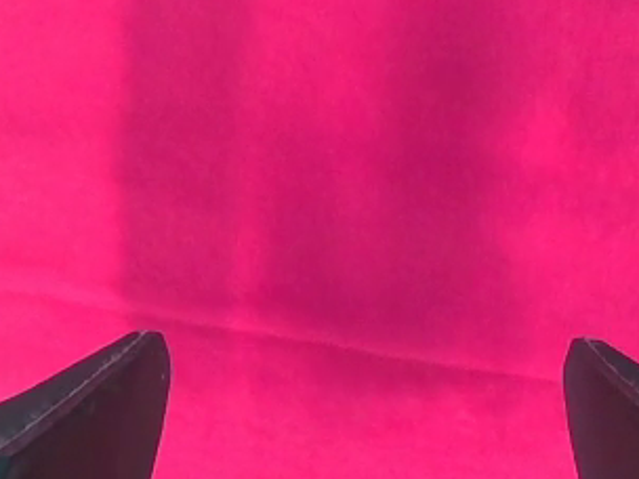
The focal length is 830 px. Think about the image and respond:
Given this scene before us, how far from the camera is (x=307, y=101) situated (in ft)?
0.594

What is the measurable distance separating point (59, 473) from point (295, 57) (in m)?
0.105

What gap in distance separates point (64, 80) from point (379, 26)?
0.227 feet

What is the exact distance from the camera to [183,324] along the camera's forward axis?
0.196 meters

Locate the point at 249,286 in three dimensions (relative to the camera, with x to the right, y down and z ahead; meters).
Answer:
(-0.016, 0.011, 0.193)

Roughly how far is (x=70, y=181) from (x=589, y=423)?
12.3cm

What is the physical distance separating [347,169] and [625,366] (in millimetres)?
81

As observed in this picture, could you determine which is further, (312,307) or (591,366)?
(312,307)

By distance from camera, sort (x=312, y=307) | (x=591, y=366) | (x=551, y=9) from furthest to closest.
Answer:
(x=312, y=307) → (x=551, y=9) → (x=591, y=366)

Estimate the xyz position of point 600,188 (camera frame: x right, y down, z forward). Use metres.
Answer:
(0.063, -0.012, 0.181)

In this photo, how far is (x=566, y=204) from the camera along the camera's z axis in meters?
0.182

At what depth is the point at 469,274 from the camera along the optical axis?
18.8 centimetres

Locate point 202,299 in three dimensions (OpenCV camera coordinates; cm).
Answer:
(-2.7, 1.4, 19.4)

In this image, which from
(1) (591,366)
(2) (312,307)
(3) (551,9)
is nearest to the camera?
(1) (591,366)

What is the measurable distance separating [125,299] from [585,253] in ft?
0.351

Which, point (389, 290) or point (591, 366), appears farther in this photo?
point (389, 290)

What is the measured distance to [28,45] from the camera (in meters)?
0.182

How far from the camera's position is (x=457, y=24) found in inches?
6.88

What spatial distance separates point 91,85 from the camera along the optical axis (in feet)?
0.600

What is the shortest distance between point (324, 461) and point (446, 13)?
109 mm

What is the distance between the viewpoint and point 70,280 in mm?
194

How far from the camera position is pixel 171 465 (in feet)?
0.674
